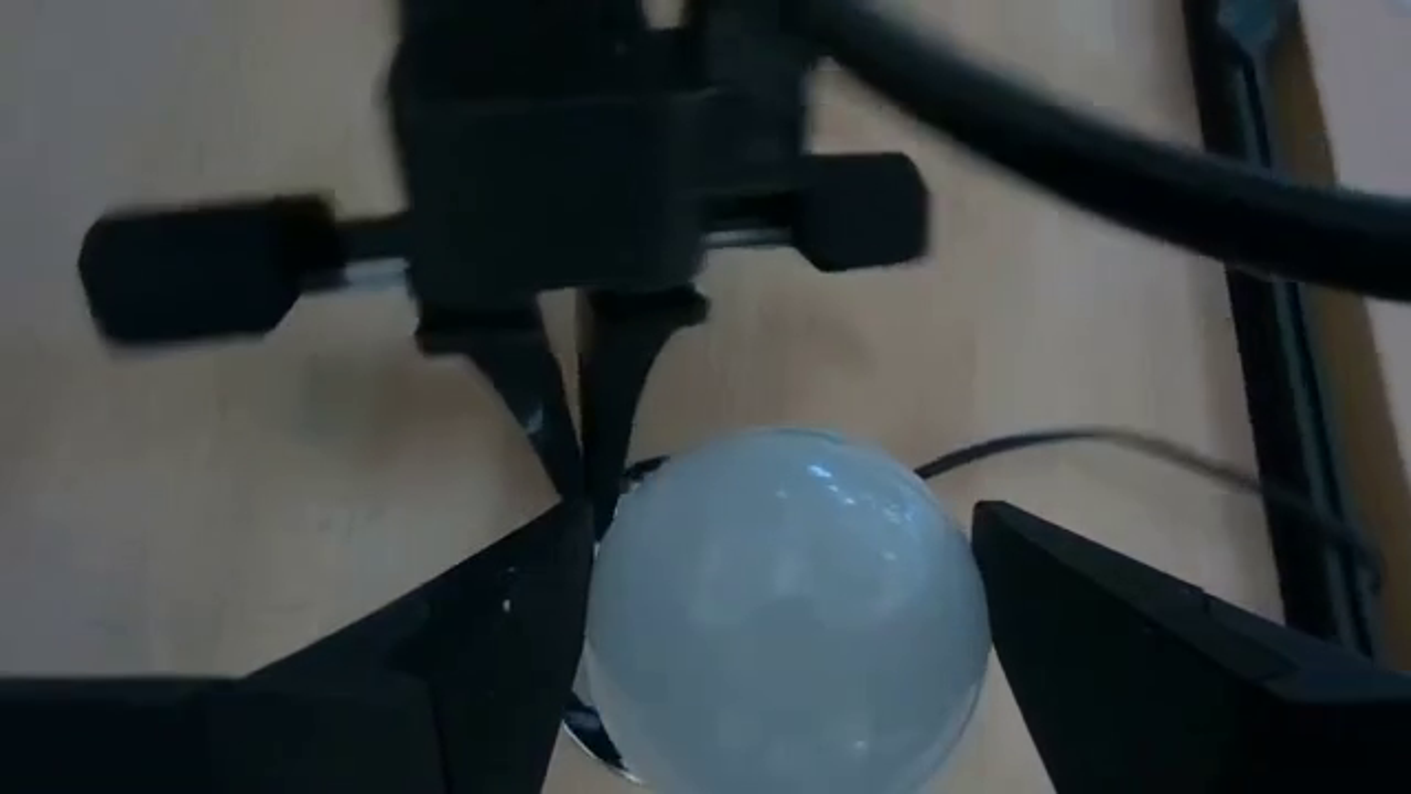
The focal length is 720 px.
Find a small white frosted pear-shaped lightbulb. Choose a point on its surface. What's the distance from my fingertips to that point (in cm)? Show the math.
Where the fingertips would meet: pixel (784, 522), depth ~ 10.9 cm
Small white frosted pear-shaped lightbulb: pixel (785, 596), depth ~ 9.3 cm
Forward = object depth - fingertip depth = 9.3 - 10.9 = -1.6 cm
Right of the fingertips ~ -0.1 cm
Down from the fingertips ~ 0.7 cm
Straight-line distance = sqrt(forward**2 + right**2 + down**2) = sqrt((-1.6)**2 + (-0.1)**2 + 0.7**2) = 1.7 cm
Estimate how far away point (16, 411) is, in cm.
20.7
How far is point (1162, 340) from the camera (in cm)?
29.5
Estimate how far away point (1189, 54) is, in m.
0.344
